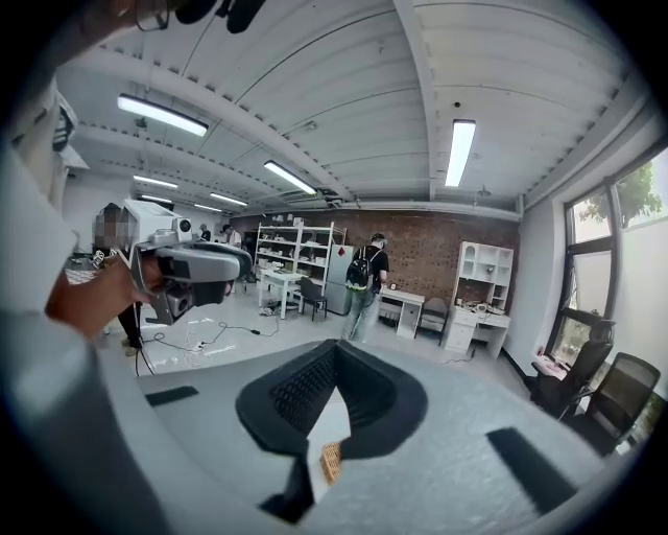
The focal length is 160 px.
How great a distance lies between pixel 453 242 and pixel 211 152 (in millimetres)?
5193

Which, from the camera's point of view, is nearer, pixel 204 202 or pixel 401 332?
pixel 401 332

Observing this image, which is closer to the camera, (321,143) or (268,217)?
(321,143)

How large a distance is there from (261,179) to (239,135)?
70.19 inches

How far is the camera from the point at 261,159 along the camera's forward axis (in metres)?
2.605

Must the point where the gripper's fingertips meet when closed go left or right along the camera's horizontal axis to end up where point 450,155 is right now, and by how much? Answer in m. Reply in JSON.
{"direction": "right", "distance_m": 1.288}

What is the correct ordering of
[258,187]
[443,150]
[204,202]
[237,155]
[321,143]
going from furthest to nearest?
[204,202] > [258,187] > [237,155] > [321,143] > [443,150]

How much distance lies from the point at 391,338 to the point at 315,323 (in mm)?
1435

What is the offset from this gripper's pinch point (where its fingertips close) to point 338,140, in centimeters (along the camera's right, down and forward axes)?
(8.1, -185.6, 181.5)

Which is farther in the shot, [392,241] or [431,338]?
[392,241]

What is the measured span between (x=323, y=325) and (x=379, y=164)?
304.3 cm

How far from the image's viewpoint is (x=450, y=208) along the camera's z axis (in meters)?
2.521

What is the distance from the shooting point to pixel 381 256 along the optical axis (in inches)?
80.54

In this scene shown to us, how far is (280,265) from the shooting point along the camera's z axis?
332.7cm

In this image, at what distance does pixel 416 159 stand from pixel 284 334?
3397 mm

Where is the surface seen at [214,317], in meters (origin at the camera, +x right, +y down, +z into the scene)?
(-2.071, 0.894, 2.294)

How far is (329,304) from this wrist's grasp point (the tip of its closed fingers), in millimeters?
3614

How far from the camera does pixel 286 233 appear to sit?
5079 mm

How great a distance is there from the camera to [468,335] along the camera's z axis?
2.027 meters

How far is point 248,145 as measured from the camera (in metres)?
2.147

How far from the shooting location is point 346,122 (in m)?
1.550

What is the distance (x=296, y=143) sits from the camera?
6.824ft

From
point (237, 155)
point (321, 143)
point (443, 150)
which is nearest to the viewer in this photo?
point (443, 150)

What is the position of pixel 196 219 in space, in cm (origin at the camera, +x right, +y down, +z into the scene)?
(-586.5, -196.7, 537.6)

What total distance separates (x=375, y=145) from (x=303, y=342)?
305.2 cm

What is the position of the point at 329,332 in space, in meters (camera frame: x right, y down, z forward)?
(-0.073, 1.156, 2.595)

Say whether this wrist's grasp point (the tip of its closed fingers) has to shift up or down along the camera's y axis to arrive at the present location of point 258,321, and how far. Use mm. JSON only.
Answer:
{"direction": "down", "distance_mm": 928}
